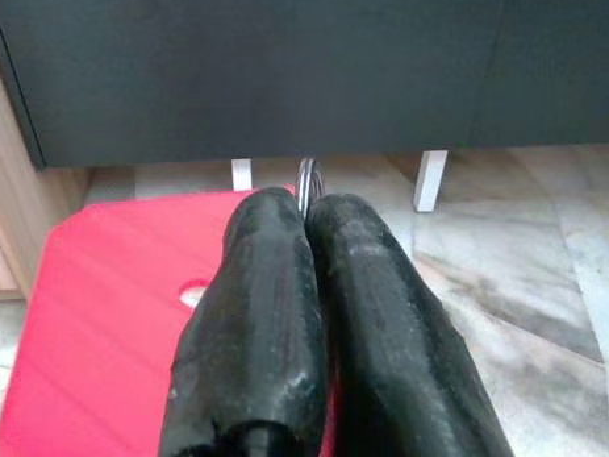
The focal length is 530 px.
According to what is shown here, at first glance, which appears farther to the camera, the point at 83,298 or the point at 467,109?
the point at 467,109

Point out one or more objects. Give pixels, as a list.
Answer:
- metal key ring (308, 185)

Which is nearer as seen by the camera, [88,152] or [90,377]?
[90,377]

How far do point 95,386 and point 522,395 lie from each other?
73.3 centimetres

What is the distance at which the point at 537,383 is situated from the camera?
0.882 m

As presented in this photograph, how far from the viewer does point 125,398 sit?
32.6 centimetres

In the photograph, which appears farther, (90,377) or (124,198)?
(124,198)

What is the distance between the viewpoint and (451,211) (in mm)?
1218

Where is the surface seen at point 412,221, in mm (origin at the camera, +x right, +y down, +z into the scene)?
(234, -16, 1187)

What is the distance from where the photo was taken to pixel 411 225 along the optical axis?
46.26 inches

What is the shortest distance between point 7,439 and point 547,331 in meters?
0.892

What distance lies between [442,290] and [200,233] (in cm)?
68.2

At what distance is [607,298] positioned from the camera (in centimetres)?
102.4

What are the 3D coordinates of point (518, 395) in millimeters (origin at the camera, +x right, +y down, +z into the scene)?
(337, 263, 865)

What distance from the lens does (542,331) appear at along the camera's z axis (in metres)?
0.961

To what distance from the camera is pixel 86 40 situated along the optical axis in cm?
76.9

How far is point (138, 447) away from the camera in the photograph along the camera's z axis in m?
0.302

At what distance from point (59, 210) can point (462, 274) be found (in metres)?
0.797
